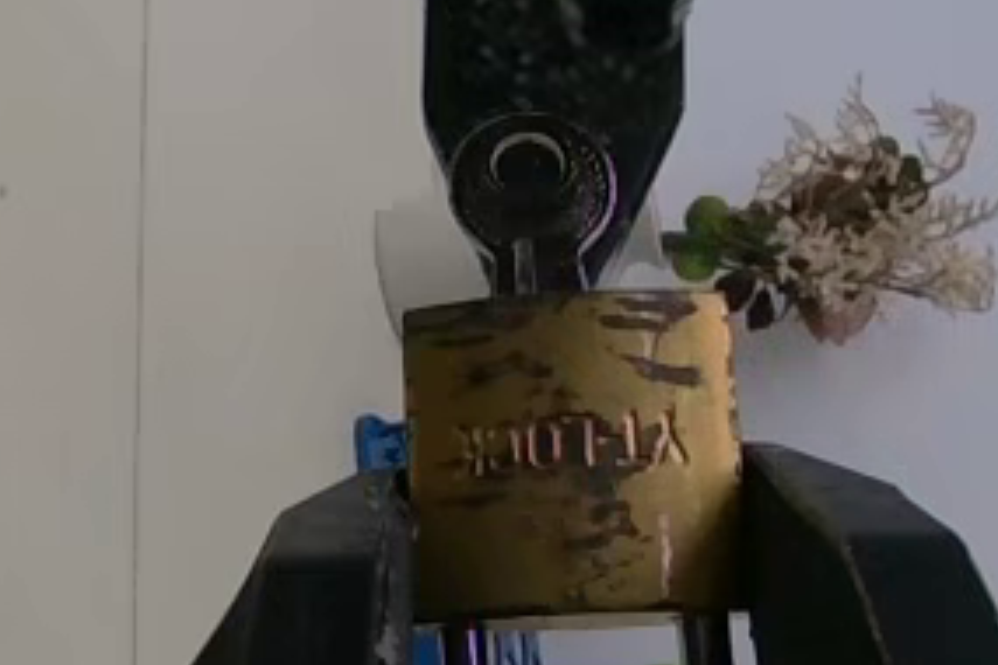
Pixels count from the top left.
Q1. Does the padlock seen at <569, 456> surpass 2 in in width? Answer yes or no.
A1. no

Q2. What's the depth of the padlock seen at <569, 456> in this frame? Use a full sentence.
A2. Relative to the camera, the padlock seen at <569, 456> sits at a depth of 9.9 cm.

